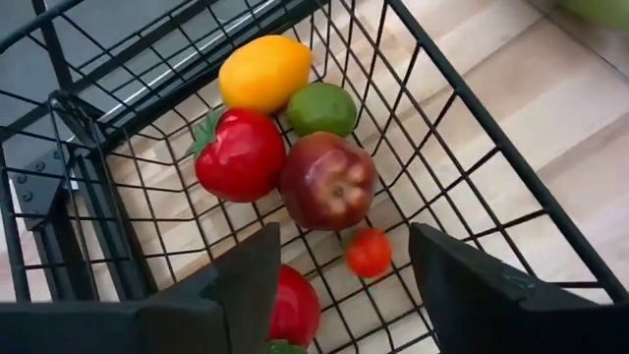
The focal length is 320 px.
<question>which one closer to camera, the apple or the small tomato? Reply in plain English.</question>
<answer>Of the apple and the small tomato, the one in front from the camera's view is the apple.</answer>
<question>Tell me the width of the small tomato in the real world. Reply in plain English.</question>
<answer>A gripper closing on the small tomato needs an opening of about 0.032 metres.</answer>
